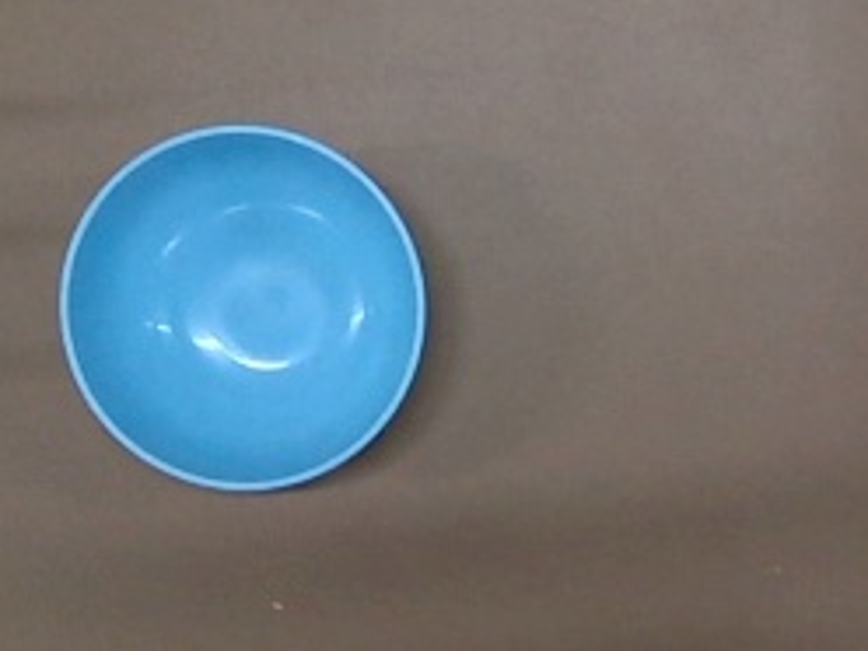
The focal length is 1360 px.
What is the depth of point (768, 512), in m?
0.554
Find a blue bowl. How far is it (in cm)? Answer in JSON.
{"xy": [239, 295], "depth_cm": 53.5}
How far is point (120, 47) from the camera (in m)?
0.542
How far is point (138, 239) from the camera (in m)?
0.511
